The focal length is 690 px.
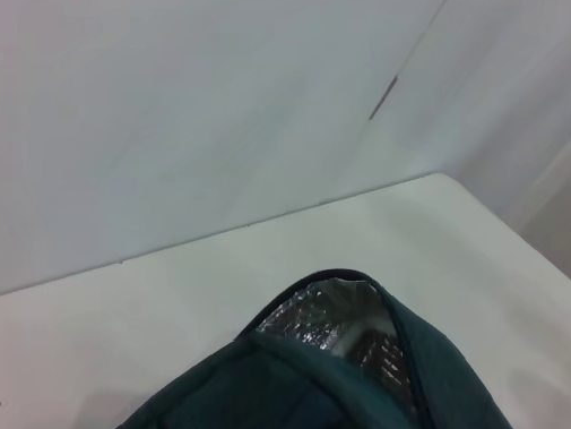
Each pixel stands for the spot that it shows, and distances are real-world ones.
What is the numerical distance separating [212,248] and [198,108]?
0.162 m

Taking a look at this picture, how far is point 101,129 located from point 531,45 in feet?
1.751

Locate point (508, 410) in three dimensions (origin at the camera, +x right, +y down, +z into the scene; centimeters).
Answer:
(18.6, 16.4, 57.8)

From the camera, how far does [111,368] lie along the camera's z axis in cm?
42.3

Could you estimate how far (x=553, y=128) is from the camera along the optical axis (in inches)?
43.59

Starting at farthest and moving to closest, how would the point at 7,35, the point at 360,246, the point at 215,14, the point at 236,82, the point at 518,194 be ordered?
the point at 518,194, the point at 360,246, the point at 236,82, the point at 215,14, the point at 7,35

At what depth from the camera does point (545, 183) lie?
1.478 meters

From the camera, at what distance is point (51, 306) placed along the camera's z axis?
0.436 metres

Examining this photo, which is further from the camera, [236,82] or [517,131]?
[517,131]

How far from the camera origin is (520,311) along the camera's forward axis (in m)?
0.710

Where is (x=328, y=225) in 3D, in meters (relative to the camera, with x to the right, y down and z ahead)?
(0.041, 0.011, 0.659)

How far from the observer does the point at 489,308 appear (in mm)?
685

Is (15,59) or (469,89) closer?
(15,59)

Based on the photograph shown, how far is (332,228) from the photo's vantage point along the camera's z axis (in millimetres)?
660

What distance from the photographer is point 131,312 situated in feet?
1.520

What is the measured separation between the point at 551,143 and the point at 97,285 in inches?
36.96

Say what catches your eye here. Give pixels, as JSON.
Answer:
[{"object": "bag", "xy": [296, 426]}]

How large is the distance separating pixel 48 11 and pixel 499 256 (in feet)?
1.985
